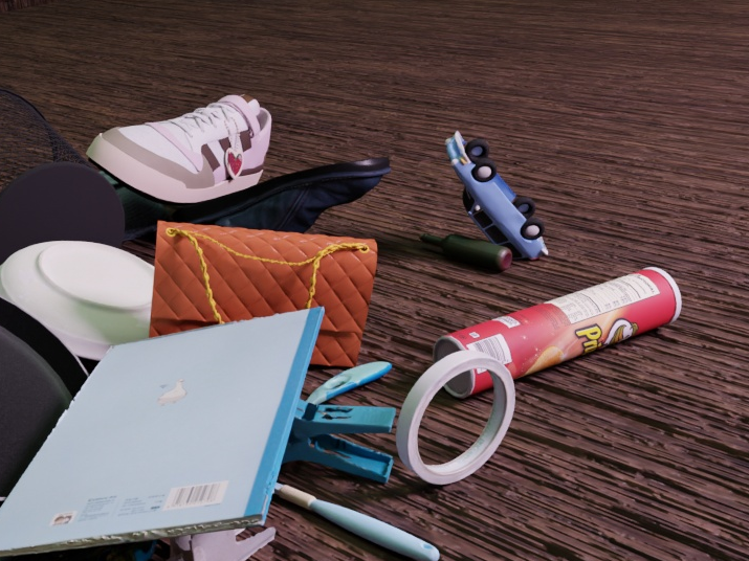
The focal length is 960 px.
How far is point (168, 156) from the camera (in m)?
1.03
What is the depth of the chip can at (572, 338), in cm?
77.6
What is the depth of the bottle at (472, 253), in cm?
97.2
